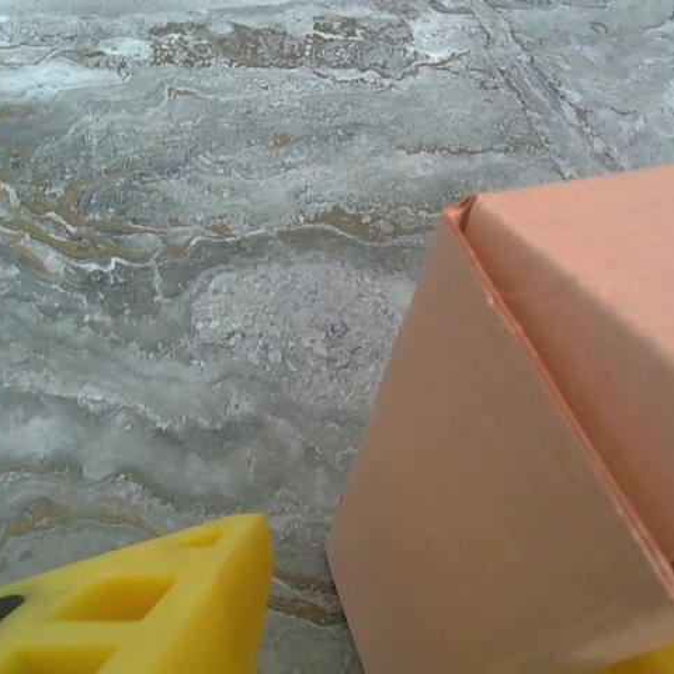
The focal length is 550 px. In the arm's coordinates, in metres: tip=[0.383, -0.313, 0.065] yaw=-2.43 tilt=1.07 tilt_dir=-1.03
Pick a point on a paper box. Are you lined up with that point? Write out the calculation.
Paper box: at (618, 350)
Spot straight below the gripper: (406, 545)
Error right in the image ≈ 0.001 m
Error up in the image ≈ 0.003 m
Image right, in the arm's axes = (cos(yaw), sin(yaw)) = (cos(-2.43), sin(-2.43)) = (-0.757, -0.653)
Image up, in the arm's axes = (-sin(yaw), cos(yaw)) = (0.653, -0.757)
Move = error right × image right + error up × image up = 0.001 × (-0.757, -0.653) + 0.003 × (0.653, -0.757) = (0.001, -0.003) m
Target = tip + move = (0.383, -0.313) + (0.001, -0.003) = (0.384, -0.316) m
Length of the move = √(0.001² + (-0.003)²) = 0.003 m
Lined up (within 0.02 m)? 0.003 < 0.02, so yes
